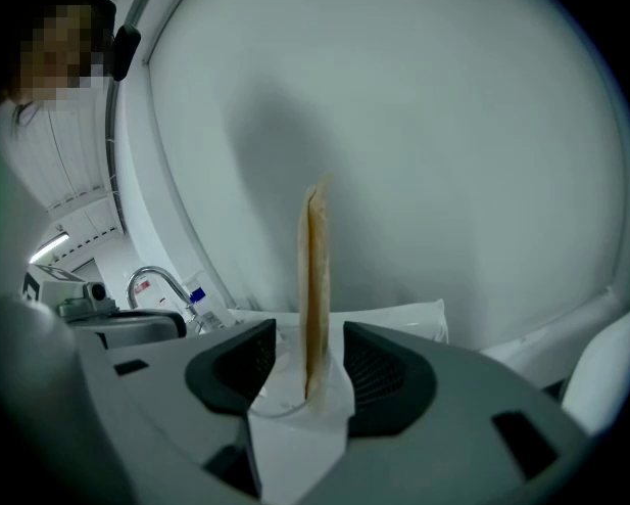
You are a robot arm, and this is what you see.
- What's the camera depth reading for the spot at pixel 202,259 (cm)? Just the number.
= 60.5
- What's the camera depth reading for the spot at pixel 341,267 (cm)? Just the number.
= 33.6
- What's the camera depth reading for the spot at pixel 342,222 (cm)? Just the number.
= 29.0
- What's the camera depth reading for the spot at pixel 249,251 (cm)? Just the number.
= 45.2
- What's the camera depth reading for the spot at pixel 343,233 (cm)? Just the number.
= 30.0
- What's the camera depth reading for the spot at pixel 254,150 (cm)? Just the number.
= 29.7
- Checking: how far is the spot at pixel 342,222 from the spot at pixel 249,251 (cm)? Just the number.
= 30.5
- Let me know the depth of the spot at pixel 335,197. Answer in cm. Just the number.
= 27.5
